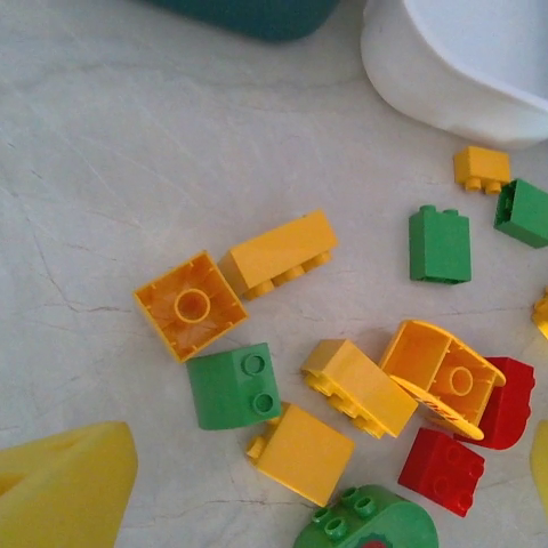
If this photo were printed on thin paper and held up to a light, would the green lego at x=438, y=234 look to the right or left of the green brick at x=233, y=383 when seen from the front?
right

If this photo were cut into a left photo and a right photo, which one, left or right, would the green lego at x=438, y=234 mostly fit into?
right

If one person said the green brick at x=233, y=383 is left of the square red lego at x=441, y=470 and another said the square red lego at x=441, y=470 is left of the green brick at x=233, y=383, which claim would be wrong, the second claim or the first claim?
the second claim

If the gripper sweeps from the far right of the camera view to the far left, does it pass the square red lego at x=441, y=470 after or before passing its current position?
before

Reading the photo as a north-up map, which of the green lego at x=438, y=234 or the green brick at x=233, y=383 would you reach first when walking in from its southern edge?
the green brick

